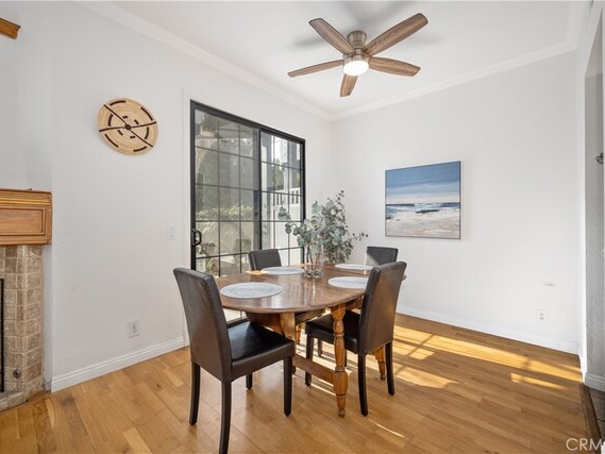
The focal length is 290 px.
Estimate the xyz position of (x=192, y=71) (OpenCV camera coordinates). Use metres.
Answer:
(-1.04, -1.47, 2.73)

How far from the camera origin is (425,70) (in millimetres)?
3096

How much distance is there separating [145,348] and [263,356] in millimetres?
1446

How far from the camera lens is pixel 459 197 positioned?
127 inches

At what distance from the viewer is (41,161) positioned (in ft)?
6.39

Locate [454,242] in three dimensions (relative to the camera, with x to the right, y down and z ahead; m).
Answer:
(1.69, 0.18, 3.32)

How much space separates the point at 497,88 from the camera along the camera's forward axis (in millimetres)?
3026

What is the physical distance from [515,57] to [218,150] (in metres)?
3.04

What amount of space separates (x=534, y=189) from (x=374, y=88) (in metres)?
1.97

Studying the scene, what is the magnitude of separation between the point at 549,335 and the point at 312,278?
2366mm

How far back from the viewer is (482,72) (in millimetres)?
3087

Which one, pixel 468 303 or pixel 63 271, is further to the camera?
pixel 468 303

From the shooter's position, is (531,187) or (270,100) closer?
(531,187)

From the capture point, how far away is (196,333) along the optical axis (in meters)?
1.55

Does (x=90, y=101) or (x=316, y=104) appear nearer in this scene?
(x=90, y=101)

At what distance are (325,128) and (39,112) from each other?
3.34 metres

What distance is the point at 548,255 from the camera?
279 cm

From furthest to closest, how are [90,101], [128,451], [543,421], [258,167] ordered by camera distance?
[258,167] → [90,101] → [543,421] → [128,451]

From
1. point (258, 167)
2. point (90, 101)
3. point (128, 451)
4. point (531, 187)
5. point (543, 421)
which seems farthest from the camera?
point (258, 167)

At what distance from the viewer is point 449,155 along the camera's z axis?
332 centimetres

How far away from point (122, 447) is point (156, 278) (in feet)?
4.14

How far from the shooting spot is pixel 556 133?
2.72 metres

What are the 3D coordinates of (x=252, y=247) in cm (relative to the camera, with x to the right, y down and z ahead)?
(-59, 24, 342)
